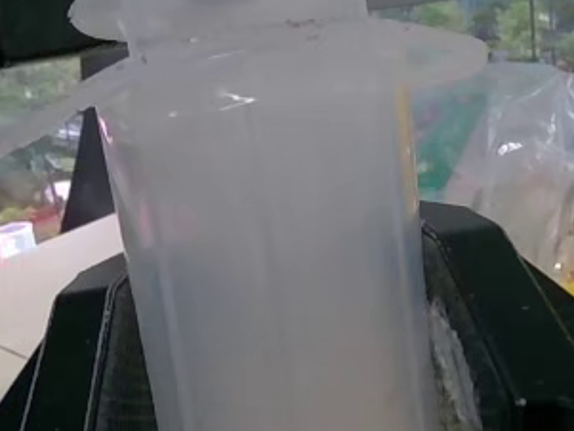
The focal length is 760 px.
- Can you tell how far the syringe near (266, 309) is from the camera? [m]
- 0.074 metres
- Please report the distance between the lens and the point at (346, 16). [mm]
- 79 millimetres
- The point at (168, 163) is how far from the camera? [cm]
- 7.3 centimetres
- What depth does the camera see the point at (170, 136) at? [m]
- 0.073 metres
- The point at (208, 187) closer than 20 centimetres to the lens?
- yes
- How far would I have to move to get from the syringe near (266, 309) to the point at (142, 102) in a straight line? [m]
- 0.024 metres
